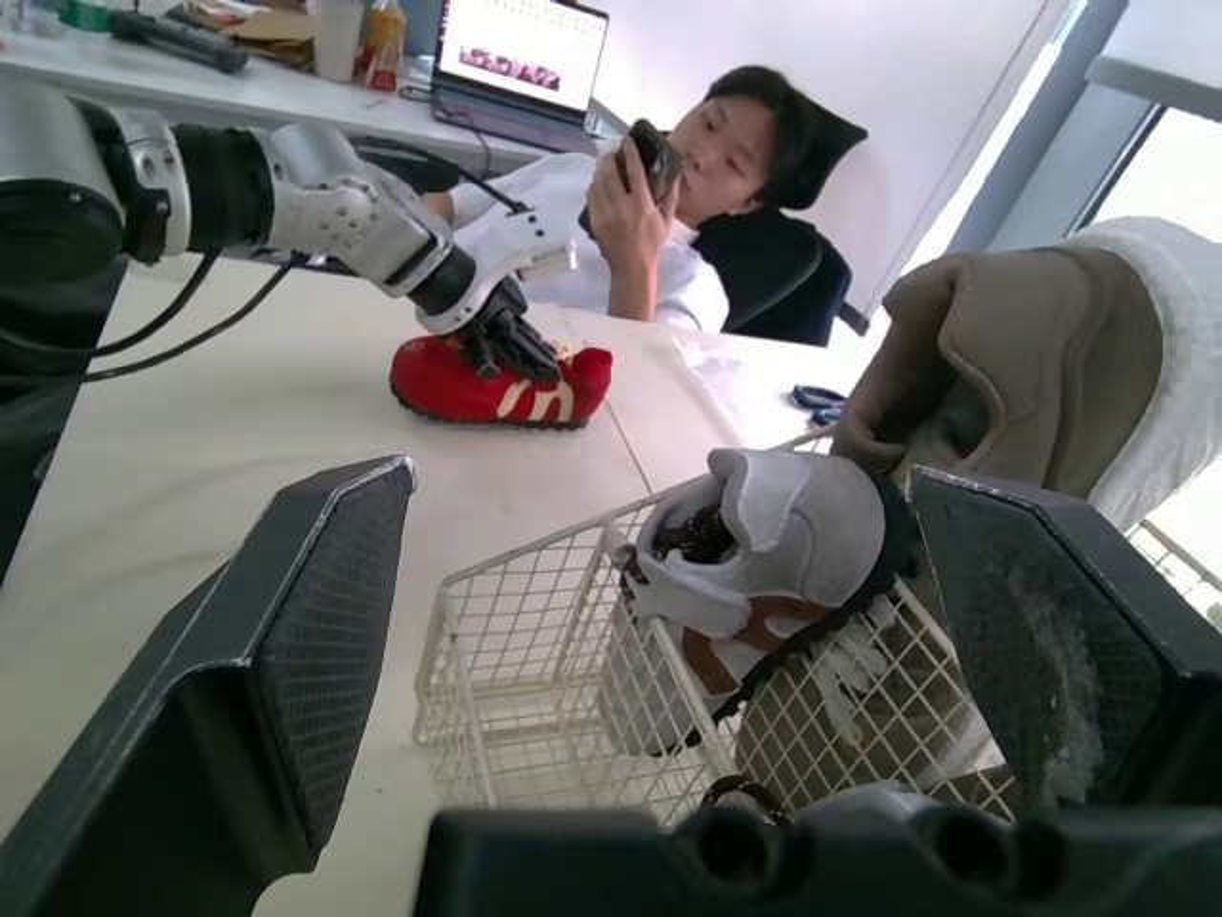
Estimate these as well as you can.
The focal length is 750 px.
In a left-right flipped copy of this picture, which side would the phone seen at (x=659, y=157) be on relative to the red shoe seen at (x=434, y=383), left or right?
left

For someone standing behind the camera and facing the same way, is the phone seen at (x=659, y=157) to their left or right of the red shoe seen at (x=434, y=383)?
right

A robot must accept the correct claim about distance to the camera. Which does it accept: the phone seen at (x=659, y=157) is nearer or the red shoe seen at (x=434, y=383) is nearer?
the red shoe is nearer

